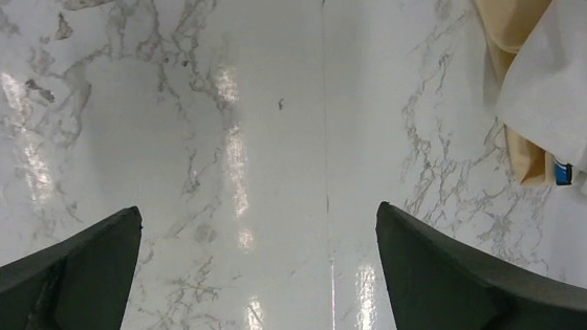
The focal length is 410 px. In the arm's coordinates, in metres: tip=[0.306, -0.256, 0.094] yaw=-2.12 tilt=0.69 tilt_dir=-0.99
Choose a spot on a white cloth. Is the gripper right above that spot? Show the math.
White cloth: at (543, 80)
Going straight down, the gripper lands at: (208, 161)
Gap right in the picture ≈ 0.194 m
Gap up in the picture ≈ 0.041 m
Picture right, in the arm's axes = (cos(yaw), sin(yaw)) = (cos(-2.12), sin(-2.12)) = (-0.522, -0.853)
Picture up, in the arm's axes = (-sin(yaw), cos(yaw)) = (0.853, -0.522)
Move = gap right * picture right + gap up * picture up = 0.194 * (-0.522, -0.853) + 0.041 * (0.853, -0.522) = (-0.066, -0.187) m
Target = tip + move = (0.306, -0.256) + (-0.066, -0.187) = (0.240, -0.443) m
Distance to move = sqrt((-0.066)^2 + (-0.187)^2) = 0.198 m
Lined up (within 0.02 m)? 0.198 >= 0.02, so no
